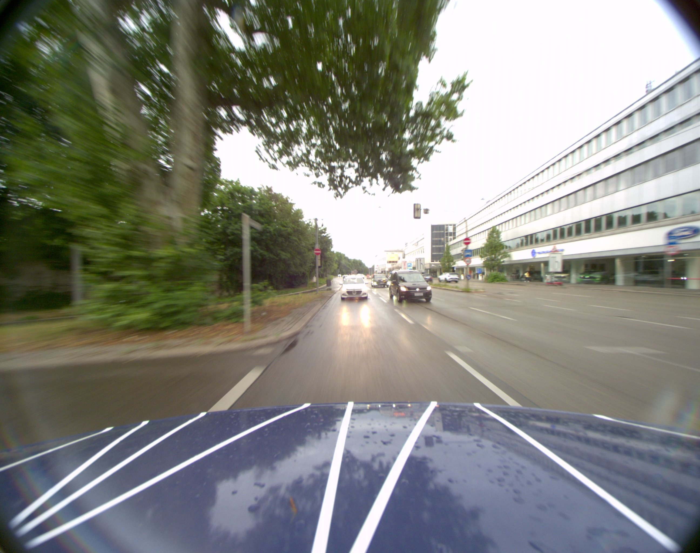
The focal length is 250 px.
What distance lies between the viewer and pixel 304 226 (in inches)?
1264

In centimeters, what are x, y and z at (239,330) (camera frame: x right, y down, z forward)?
(-327, 150, 716)

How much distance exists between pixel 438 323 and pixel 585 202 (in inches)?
1212

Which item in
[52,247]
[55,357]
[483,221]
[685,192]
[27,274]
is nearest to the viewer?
[55,357]

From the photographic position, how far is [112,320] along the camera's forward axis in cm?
605

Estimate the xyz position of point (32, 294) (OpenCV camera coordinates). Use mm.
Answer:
(-17988, 856, 13851)

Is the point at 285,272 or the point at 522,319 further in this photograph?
the point at 285,272

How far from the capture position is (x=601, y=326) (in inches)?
279

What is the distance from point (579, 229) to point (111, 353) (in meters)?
45.0

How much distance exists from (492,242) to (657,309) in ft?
115

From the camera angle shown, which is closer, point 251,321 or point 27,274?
point 251,321

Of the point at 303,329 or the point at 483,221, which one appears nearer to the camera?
the point at 303,329

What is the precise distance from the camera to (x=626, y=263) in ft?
85.3

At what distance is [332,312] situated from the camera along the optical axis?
11.3 m

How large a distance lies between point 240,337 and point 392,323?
469cm

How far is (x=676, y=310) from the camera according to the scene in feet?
31.1

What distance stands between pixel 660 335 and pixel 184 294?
1235cm

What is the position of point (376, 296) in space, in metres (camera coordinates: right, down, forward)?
(1.83, 1.25, 18.11)

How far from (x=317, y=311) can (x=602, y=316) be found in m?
10.4

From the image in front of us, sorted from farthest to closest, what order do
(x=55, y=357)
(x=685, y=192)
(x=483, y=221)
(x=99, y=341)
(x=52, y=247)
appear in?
(x=483, y=221) → (x=685, y=192) → (x=52, y=247) → (x=99, y=341) → (x=55, y=357)

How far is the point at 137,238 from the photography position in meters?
6.72

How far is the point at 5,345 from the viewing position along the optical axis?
6.31 m

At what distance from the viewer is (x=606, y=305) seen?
1098 cm
